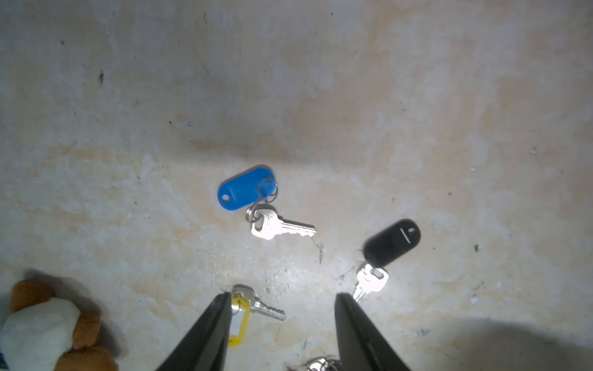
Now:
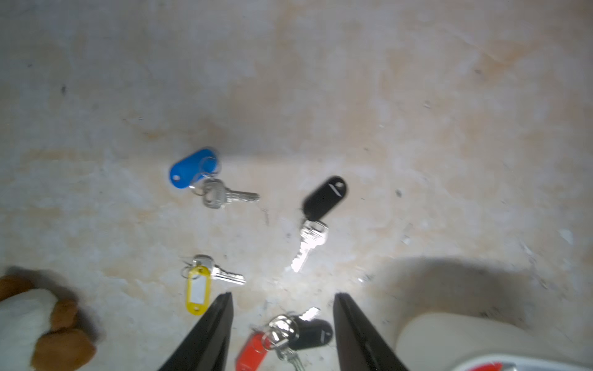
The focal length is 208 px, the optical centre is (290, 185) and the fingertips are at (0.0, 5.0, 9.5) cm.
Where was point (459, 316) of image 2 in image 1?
out of view
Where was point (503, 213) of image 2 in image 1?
[589, 284]
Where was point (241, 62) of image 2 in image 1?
[318, 71]
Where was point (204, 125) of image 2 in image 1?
[264, 141]
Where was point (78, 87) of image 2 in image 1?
[118, 77]
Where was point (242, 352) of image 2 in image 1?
out of view
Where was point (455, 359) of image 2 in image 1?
out of view
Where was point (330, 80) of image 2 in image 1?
[423, 106]
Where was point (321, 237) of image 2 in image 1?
[379, 284]
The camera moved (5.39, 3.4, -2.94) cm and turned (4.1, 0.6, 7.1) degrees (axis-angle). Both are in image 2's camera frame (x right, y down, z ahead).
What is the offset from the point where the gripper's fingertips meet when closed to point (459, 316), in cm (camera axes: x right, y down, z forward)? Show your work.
In image 1: out of view, so can't triangulate
Depth ≈ 20.5 cm
Right of the camera ≈ 16.9 cm
Down from the camera ≈ 12.1 cm
Offset = (right, down, depth) − fingertips = (16.9, 12.1, 20.5) − (0.0, 5.0, 9.5) = (16.9, 7.1, 11.0) cm
Between the fingers? no
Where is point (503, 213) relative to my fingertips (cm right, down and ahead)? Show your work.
In image 1: (589, 284)
Lens distortion: small
Corrected for the turn = (589, 284) rotated by (-4.1, -0.6, -7.1) degrees = (602, 262)
Shift in x = 602 − 503 = 99 px
Pixels from centre = 602 − 290 = 312 px
Depth = (focal length × move right − pixels from centre × move ahead) / shift = (208 × 5.39 − 312 × (-2.94)) / 99 = (1121.12 − (-917.28)) / 99 = 2038.4 / 99 = 20.6 cm
Right of the camera ≈ 21.3 cm
Down from the camera ≈ 2.5 cm
Offset = (right, down, depth) − fingertips = (21.3, 2.5, 20.6) − (0.0, 5.0, 9.5) = (21.3, -2.5, 11.1) cm
Between the fingers? no
